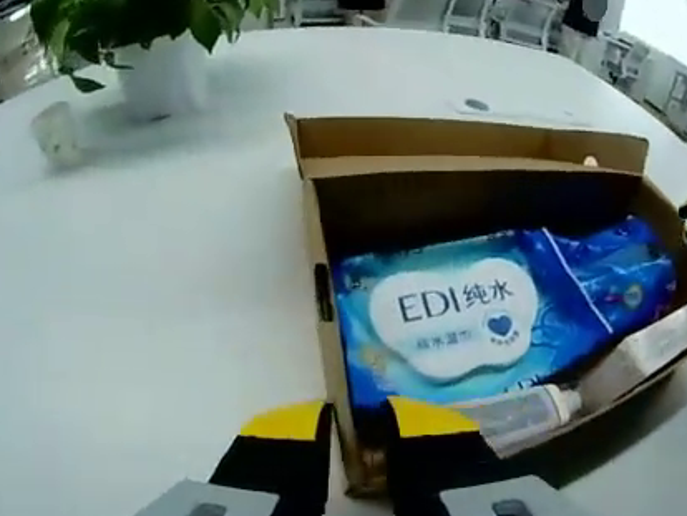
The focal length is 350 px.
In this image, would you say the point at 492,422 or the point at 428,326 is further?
the point at 428,326

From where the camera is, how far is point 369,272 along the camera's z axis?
21.9 cm

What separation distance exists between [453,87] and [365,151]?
0.325m

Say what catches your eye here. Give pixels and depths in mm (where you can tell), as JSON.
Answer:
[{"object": "open shoe box", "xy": [480, 166]}, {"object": "blue wipes pack", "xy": [472, 324], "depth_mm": 195}]

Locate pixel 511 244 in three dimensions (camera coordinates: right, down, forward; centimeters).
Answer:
(11.7, -0.9, 22.4)

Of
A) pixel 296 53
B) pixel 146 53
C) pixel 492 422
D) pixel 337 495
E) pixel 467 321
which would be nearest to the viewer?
pixel 492 422

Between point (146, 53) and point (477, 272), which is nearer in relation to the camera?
point (477, 272)

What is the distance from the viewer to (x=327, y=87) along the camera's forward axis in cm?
50.3

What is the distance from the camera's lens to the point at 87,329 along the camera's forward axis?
21.5 cm

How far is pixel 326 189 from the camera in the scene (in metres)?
0.191

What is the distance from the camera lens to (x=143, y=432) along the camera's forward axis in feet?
0.565

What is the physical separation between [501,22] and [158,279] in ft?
11.427

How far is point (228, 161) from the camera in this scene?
1.169 feet

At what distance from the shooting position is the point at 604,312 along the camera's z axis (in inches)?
7.13

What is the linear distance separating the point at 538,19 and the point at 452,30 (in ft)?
3.905

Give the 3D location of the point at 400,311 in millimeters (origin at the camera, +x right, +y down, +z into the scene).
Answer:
(33, 31, 203)

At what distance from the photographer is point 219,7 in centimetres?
32.3

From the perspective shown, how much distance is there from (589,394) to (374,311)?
0.482ft
